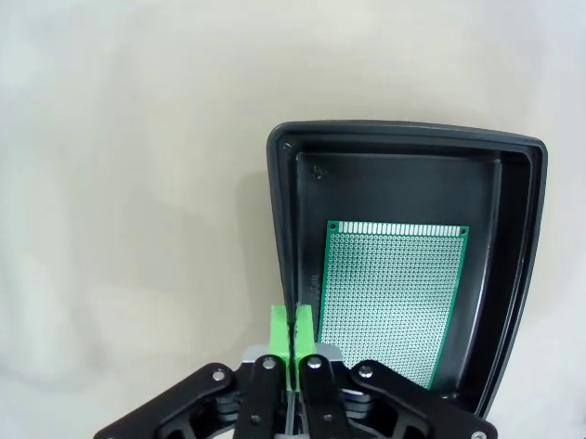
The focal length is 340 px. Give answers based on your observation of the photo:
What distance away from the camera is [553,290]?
0.18 meters

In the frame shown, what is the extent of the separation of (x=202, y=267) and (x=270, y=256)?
3.7 centimetres

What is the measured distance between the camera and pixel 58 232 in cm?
16.6

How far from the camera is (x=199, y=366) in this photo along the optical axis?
0.19 metres

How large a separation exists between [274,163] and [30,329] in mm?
220

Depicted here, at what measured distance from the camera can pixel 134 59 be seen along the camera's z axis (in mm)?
145

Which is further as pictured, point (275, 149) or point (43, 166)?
point (43, 166)

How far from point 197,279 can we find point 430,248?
12.6 centimetres

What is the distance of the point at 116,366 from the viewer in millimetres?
188

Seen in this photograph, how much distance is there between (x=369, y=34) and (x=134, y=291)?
0.612ft

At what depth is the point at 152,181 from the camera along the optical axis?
0.526 feet

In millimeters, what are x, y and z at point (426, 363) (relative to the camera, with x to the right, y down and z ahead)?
(85, 91, 188)

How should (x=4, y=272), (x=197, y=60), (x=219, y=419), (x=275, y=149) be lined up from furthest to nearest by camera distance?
1. (x=4, y=272)
2. (x=197, y=60)
3. (x=275, y=149)
4. (x=219, y=419)

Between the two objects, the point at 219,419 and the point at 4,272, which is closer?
the point at 219,419

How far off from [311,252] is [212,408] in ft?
0.31

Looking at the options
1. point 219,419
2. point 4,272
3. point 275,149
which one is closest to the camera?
point 219,419

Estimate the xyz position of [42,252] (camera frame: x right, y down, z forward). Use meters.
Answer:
(-0.157, 0.020, 0.168)

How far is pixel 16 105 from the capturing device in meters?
0.15

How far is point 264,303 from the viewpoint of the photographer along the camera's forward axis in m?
0.18

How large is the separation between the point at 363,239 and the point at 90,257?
0.15m

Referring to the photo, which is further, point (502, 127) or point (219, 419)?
point (502, 127)

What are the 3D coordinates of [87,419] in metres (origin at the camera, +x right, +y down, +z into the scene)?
(-0.169, 0.165, 0.203)

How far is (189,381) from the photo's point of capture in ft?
0.30
